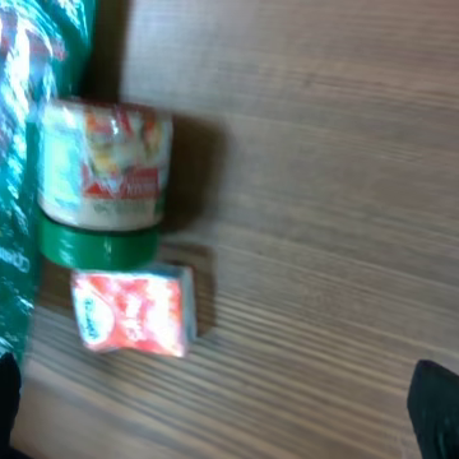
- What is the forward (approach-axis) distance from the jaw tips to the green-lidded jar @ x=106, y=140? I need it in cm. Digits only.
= 12.3
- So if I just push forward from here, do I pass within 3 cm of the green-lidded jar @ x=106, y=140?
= No.
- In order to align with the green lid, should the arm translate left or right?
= left
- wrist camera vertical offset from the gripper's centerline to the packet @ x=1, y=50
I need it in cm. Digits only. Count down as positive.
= -6.6
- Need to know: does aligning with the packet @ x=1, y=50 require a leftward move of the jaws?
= Yes.
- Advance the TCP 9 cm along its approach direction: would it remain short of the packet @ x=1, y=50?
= Yes.
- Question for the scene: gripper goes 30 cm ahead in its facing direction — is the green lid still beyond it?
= No.
